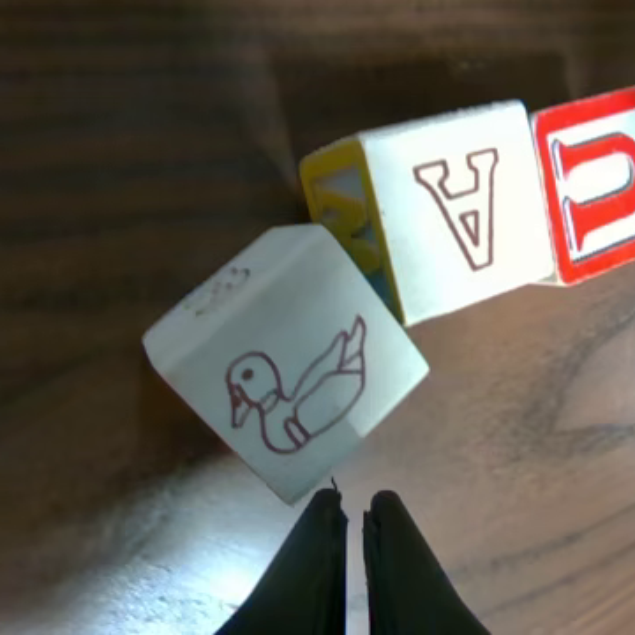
Question: Robot, how far up or down in your own frame do you need to shift to line up with the duck?
Answer: That's 0.025 meters up, gripper frame.

Question: What translation, sideways and vertical only, points the jaws at the block at pixel x=283, y=351?
Answer: You'd go 0.009 meters to the left and 0.034 meters up.

Question: What lateral offset separates the duck from the gripper's fingertips?
Answer: It's 0.007 meters to the left.

